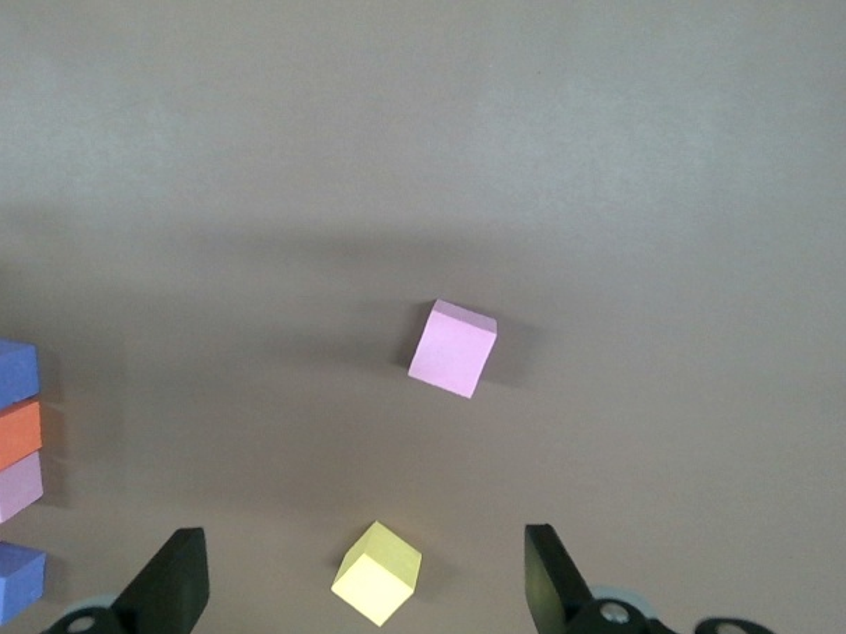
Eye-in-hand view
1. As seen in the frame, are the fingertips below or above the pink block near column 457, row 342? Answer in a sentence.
The fingertips appear below the pink block near column 457, row 342 in the frame.
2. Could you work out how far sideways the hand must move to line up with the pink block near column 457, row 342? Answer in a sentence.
I'd say 6 cm to the right.
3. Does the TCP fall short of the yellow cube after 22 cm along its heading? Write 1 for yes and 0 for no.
1
